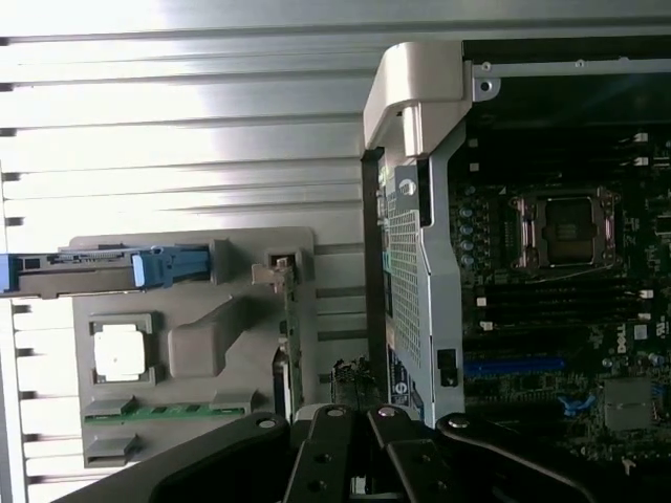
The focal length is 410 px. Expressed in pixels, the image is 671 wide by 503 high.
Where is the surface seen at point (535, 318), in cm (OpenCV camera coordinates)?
(17.8, 5.5, 36.4)

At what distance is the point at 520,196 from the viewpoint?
36.1 cm

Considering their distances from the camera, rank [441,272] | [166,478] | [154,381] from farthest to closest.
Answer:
[154,381]
[441,272]
[166,478]

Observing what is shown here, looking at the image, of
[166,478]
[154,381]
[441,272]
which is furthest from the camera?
[154,381]

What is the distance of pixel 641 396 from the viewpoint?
1.206 ft

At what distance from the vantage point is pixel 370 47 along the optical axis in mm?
372

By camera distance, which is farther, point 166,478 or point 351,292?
point 351,292

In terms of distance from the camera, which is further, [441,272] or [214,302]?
[214,302]

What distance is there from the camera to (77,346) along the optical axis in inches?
14.51

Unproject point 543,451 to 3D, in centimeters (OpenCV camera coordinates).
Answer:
(4.6, 4.3, 8.9)

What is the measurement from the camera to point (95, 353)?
35.3 cm

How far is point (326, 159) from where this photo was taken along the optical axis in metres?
0.376

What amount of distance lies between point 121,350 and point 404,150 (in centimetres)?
29.0

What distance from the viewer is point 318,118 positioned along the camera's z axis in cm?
37.4

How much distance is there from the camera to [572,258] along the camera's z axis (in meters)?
0.362

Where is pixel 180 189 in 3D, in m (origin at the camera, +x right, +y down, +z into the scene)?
(-0.140, -0.061, 0.374)

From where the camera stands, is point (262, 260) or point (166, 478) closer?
point (166, 478)

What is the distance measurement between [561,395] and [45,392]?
473 millimetres

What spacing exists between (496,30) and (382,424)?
0.390 metres

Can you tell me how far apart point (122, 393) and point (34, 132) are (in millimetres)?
250

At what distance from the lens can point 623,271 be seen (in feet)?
1.209

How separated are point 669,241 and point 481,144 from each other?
19.6 centimetres

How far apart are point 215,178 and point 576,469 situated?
35.1 cm
